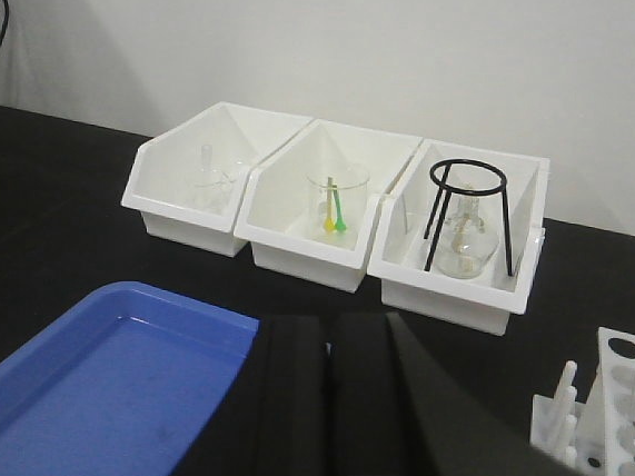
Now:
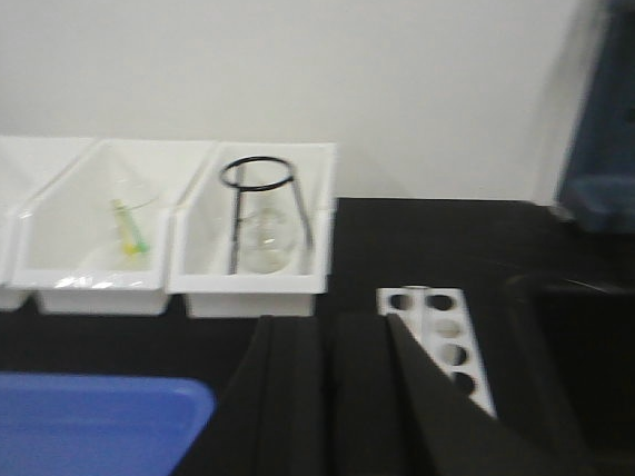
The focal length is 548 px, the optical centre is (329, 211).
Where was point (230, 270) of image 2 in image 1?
[425, 267]
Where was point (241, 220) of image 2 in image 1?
[443, 220]
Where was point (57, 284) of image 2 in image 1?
[269, 242]
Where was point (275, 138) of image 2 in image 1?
[484, 144]
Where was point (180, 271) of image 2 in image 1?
[379, 257]
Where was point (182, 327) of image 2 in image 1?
[371, 310]
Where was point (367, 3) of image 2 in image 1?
[624, 16]
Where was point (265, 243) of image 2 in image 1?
[462, 247]
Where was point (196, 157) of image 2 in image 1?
[403, 150]
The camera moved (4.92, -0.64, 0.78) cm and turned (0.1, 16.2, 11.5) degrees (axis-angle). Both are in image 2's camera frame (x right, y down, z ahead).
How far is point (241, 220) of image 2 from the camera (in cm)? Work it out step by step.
Match in image 1: (443, 220)
Lens distortion: small
With the camera's turn undone = (443, 220) rotated by (-0.1, -16.2, -11.5) degrees = (287, 214)
Disparity in x = 287 - 241 = 46 px
Pixels from centre = 287 - 329 = -42 px
Depth = (focal length * move right - pixels from centre * move ahead) / disparity = (548 * 4.92 - (-42) * 0.78) / 46 = (2696.16 - (-32.76)) / 46 = 2728.92 / 46 = 59.3 cm
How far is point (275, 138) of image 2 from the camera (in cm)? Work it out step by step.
Match in image 1: (484, 144)
Lens distortion: small
With the camera's turn undone = (484, 144) rotated by (-0.1, -16.2, -11.5) degrees = (310, 134)
Disparity in x = 310 - 275 = 35 px
Pixels from centre = 310 - 329 = -19 px
Depth = (focal length * move right - pixels from centre * move ahead) / disparity = (548 * 4.92 - (-19) * 0.78) / 35 = (2696.16 - (-14.82)) / 35 = 2710.98 / 35 = 77.5 cm
